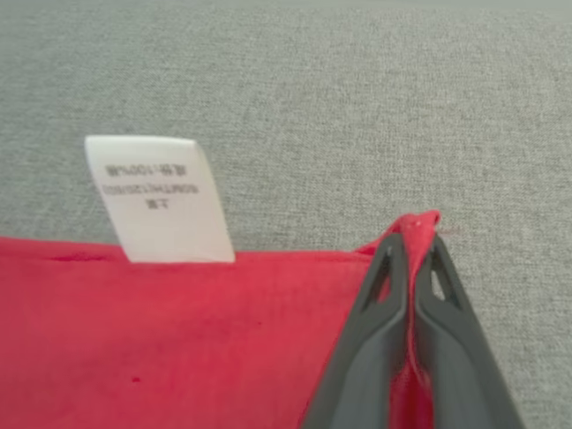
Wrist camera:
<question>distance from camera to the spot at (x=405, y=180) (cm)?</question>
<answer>About 15.4 cm</answer>
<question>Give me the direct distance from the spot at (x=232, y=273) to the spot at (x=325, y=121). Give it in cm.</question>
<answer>About 7.6 cm</answer>
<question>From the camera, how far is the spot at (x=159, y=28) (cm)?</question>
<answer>About 23.1 cm</answer>
